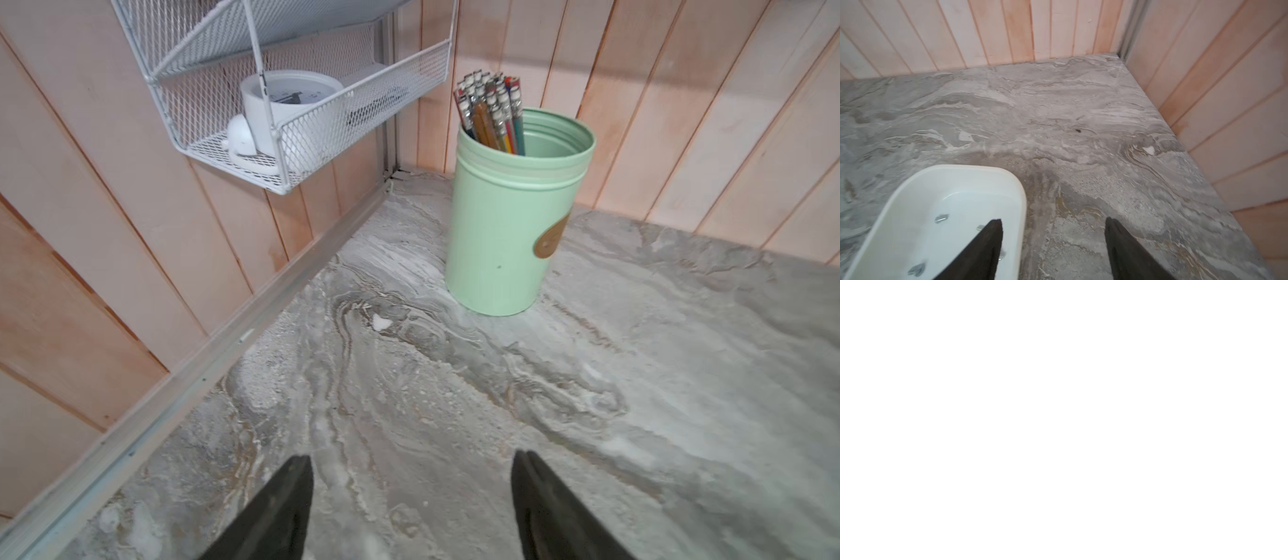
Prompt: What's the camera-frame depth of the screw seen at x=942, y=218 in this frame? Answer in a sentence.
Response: It's 0.235 m away.

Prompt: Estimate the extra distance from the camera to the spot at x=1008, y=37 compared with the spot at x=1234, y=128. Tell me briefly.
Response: Approximately 0.152 m.

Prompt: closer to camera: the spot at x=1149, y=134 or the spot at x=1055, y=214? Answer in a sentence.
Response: The spot at x=1055, y=214 sits closer.

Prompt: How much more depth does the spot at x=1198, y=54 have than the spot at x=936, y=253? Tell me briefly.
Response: About 0.100 m.

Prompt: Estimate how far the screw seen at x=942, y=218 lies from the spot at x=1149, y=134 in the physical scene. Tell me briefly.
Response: Around 0.400 m, point to point.

